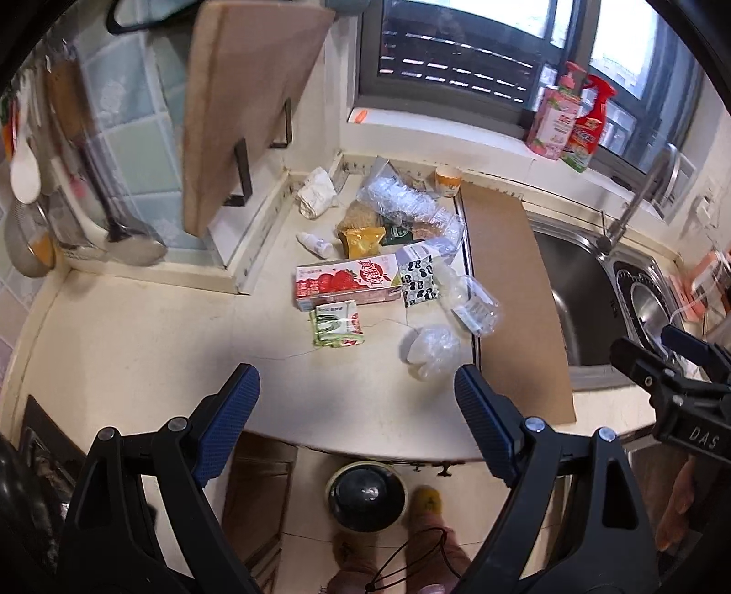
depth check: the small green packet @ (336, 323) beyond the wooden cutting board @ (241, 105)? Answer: yep
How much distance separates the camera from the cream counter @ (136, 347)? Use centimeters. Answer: about 33.7 cm
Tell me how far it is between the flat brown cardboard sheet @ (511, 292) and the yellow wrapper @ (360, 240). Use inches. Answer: about 10.8 in
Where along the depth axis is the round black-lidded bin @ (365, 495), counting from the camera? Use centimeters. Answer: about 77.8 cm
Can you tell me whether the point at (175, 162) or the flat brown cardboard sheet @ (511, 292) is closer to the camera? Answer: the point at (175, 162)
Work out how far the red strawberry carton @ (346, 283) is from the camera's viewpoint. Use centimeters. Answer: about 37.7 cm
